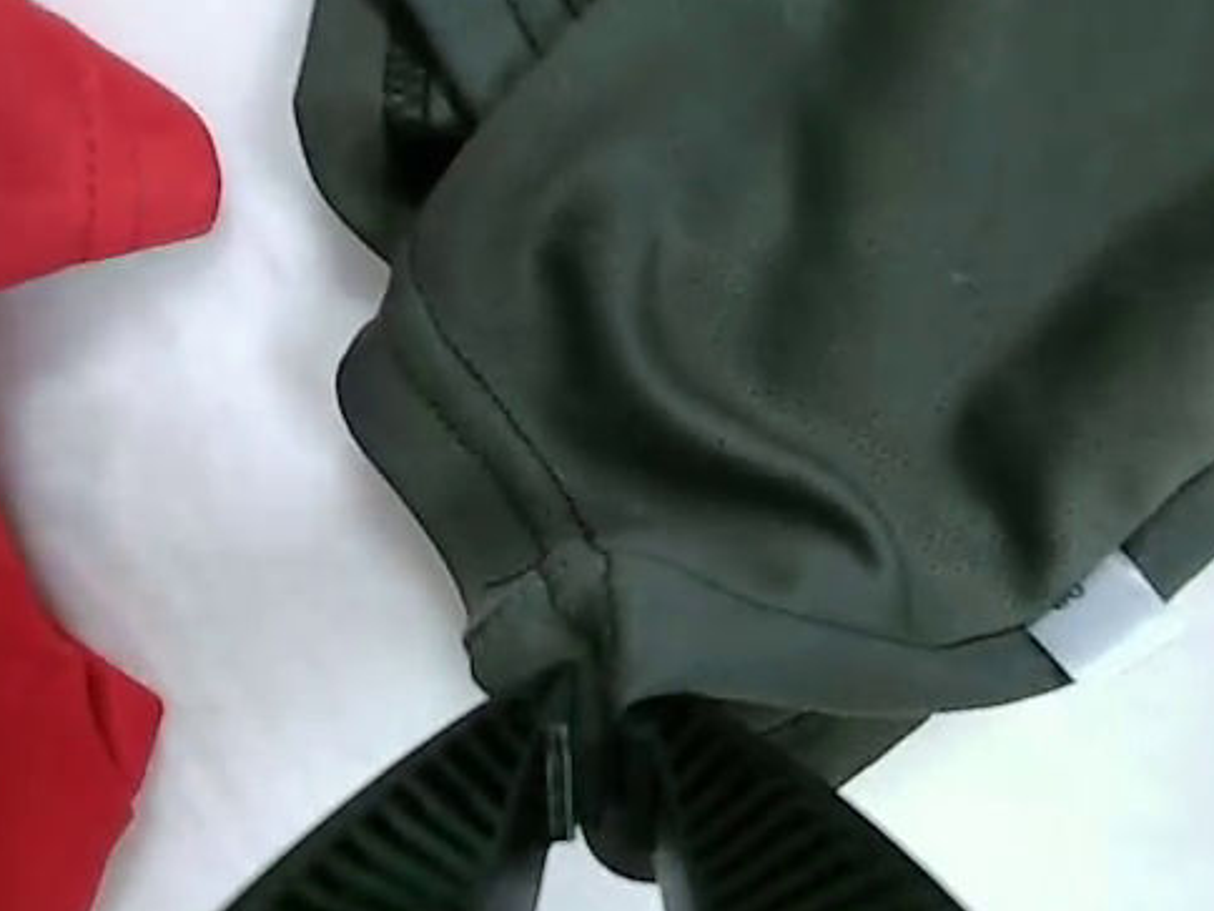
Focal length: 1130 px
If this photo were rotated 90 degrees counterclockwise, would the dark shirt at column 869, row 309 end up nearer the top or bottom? top
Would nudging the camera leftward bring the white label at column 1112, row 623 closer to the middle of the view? no
